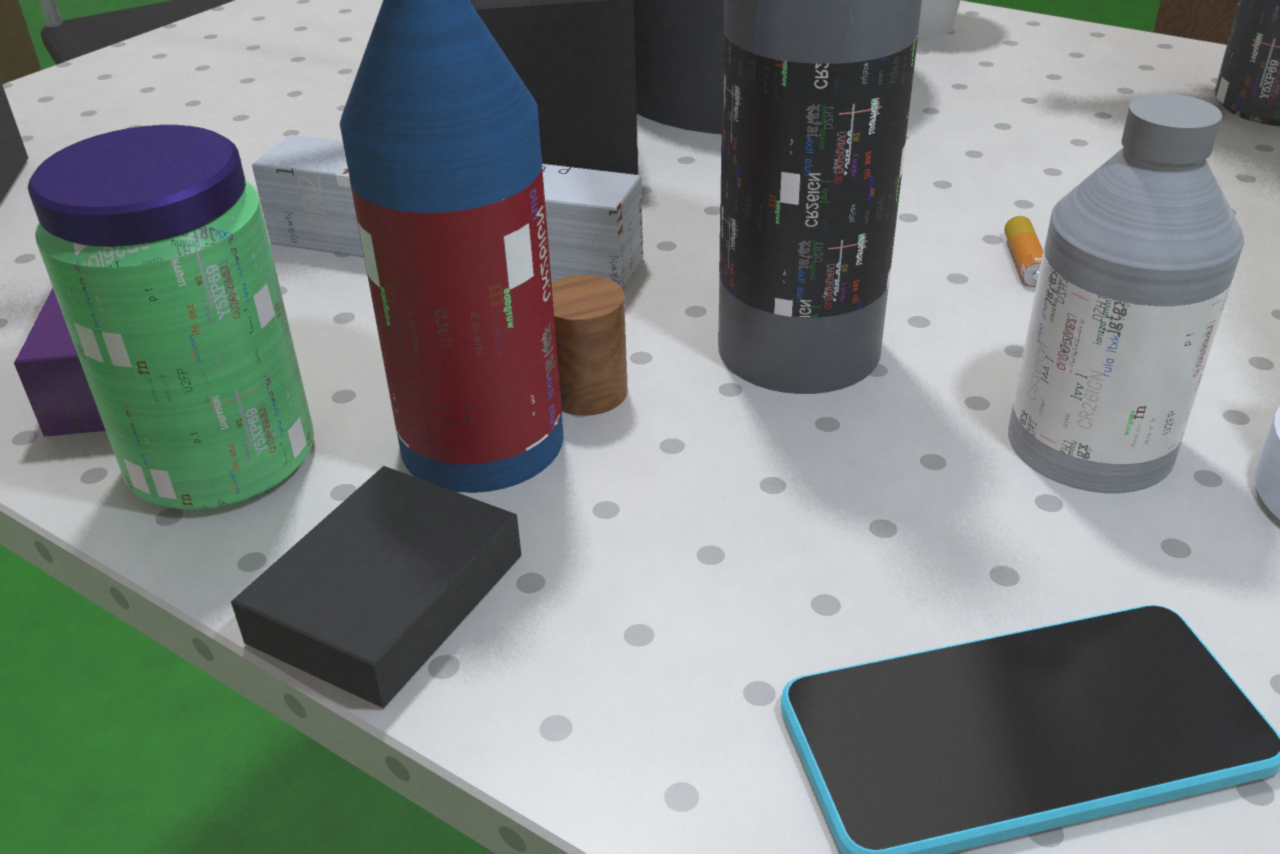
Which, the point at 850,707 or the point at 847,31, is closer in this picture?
the point at 850,707

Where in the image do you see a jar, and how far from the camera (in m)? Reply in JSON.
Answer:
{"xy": [175, 312], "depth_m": 0.422}

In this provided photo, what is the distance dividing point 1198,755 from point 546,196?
14.84 inches

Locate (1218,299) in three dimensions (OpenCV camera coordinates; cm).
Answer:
(20.7, -4.6, 43.0)

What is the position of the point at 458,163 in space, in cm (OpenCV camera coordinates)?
(-6.1, -8.8, 40.0)

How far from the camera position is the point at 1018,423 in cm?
49.1

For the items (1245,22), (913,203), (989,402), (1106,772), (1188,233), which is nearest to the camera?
(1106,772)

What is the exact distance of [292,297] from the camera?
24.09 inches

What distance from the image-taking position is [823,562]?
448 mm

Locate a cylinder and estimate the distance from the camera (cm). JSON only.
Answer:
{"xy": [590, 344], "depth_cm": 50.3}

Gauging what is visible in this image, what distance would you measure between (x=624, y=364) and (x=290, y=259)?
0.225 metres

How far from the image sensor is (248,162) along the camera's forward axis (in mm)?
743

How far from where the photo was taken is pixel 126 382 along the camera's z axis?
437 millimetres

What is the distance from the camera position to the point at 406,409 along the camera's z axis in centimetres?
47.1

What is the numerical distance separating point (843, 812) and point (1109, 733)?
9.0cm

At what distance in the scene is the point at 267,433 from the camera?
1.541ft

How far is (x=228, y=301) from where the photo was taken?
1.417 feet

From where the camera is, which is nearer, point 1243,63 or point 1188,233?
point 1188,233

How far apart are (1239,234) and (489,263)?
0.267 m
